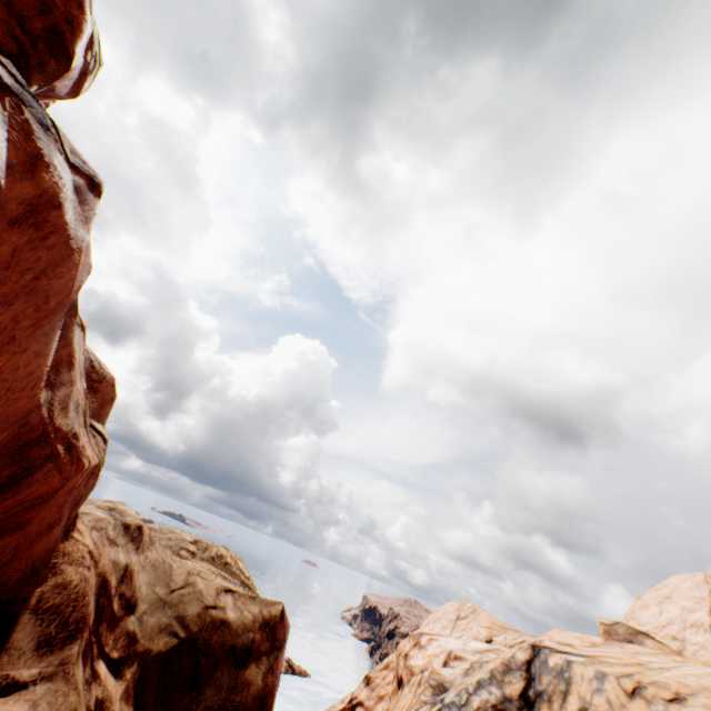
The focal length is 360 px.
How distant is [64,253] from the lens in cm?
402

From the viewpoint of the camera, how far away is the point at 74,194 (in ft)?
14.4

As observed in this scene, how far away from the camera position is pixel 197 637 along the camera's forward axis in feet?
27.6

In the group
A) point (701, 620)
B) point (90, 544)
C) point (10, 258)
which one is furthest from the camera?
point (701, 620)

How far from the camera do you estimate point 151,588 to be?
922 centimetres

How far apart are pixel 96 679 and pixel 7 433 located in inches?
189

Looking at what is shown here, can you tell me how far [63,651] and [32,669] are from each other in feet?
1.31

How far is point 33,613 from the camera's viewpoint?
5141 mm

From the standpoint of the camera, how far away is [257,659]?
880 cm

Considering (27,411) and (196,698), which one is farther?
(196,698)

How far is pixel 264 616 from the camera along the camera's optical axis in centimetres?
1009

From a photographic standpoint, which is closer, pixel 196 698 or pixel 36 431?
pixel 36 431

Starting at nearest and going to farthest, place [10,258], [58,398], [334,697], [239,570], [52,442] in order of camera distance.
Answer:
[10,258], [52,442], [58,398], [239,570], [334,697]

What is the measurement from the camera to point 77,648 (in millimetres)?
5172

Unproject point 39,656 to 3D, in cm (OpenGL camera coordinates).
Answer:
(-428, -407, -482)

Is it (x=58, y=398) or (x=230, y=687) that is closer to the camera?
(x=58, y=398)

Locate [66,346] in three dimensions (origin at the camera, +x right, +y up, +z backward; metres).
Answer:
(-4.78, 0.16, -5.87)

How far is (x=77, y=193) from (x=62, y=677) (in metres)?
6.30

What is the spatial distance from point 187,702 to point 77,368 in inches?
281

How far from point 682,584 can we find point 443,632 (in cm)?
3744

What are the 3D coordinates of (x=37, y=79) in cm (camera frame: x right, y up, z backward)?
(-393, 341, -439)

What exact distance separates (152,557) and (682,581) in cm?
5333

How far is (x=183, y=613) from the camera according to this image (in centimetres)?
877
